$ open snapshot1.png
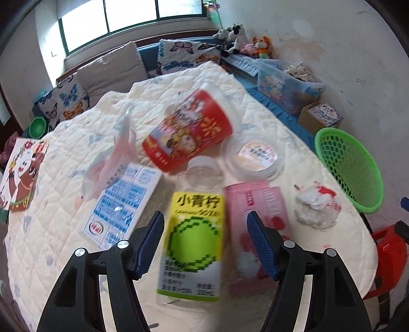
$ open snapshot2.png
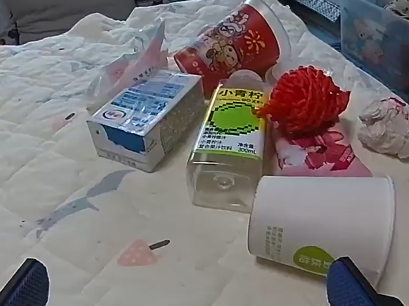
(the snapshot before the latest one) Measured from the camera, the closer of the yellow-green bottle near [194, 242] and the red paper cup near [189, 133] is the yellow-green bottle.
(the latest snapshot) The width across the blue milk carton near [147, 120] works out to 2.9in.
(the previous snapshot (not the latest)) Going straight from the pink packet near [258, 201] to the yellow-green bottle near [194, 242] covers 3.3in.
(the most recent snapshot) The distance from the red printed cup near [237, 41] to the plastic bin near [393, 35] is 33.6in.
